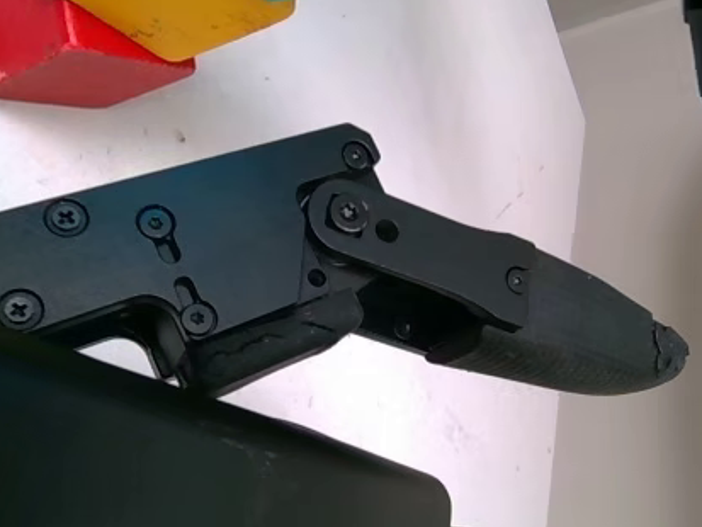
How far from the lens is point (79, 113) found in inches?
9.49

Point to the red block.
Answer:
(24, 26)

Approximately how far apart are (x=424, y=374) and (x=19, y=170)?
301 mm

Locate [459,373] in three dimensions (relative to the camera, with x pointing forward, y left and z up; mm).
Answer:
(512, -85, -86)

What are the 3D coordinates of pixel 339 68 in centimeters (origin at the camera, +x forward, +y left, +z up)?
(40.1, 0.6, 11.3)

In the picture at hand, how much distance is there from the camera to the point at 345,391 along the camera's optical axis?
36.7 centimetres

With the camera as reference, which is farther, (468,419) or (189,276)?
(468,419)

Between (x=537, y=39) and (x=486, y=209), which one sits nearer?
(x=486, y=209)

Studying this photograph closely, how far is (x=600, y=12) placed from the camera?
1.820 meters

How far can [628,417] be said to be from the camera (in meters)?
0.944

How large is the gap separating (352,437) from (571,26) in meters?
1.747

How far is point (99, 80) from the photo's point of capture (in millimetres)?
214

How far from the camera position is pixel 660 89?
147.7 cm

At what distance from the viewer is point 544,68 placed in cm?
84.1

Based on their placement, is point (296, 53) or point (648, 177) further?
point (648, 177)

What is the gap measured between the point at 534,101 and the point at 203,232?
761 millimetres

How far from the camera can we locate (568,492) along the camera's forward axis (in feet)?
2.949

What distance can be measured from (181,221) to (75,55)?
12.9cm
